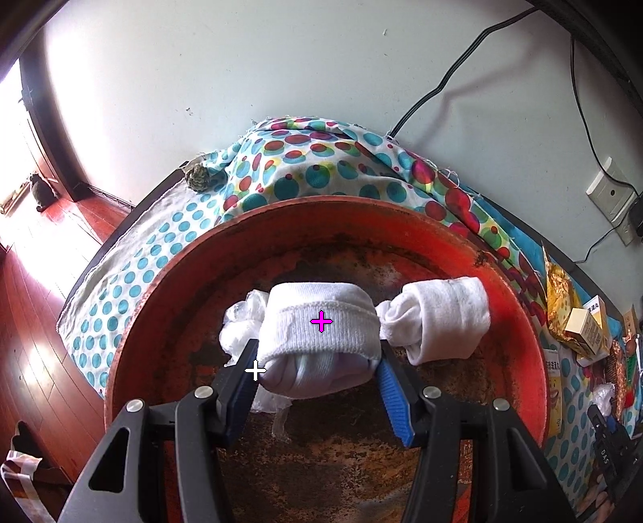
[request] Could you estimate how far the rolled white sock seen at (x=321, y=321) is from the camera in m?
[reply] 0.098 m
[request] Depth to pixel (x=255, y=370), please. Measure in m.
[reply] 0.097 m
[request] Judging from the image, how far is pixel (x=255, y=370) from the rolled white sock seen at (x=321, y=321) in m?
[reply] 0.035 m
